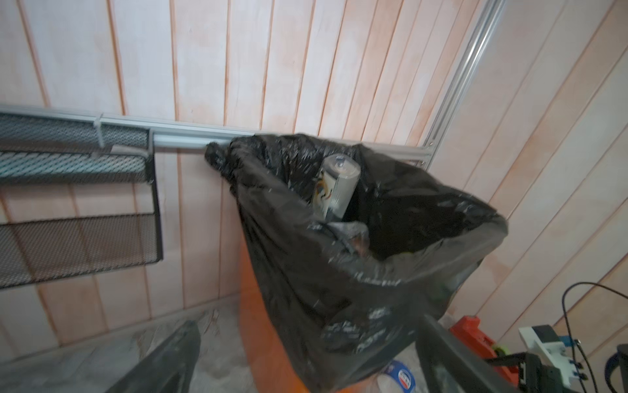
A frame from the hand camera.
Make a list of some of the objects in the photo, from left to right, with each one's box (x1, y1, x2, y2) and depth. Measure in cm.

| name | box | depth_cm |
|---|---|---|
| black trash bag | [205, 135, 507, 392] | 18.6 |
| orange trash bin | [239, 238, 374, 393] | 32.8 |
| silver beverage can | [312, 154, 360, 221] | 36.1 |
| white electronic device | [519, 325, 579, 388] | 35.8 |

